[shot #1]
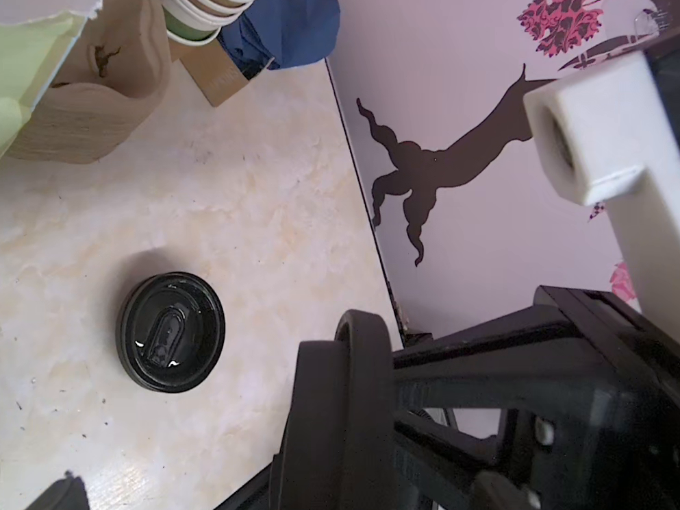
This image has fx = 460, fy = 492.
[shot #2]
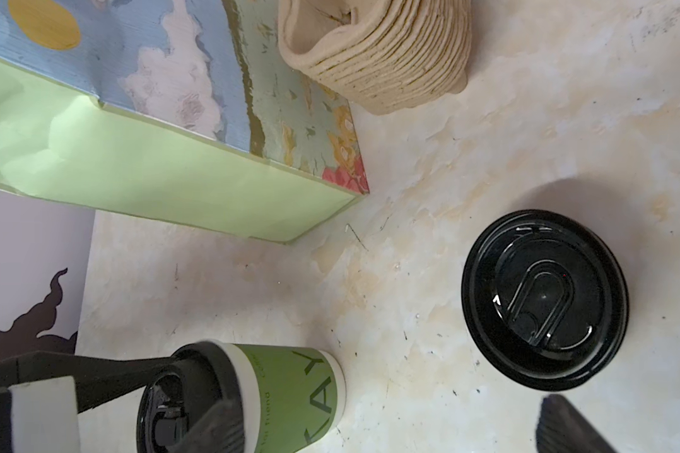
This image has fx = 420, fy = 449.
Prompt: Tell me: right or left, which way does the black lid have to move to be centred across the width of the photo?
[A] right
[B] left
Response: [B]

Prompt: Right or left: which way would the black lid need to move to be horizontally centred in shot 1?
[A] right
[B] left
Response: [A]

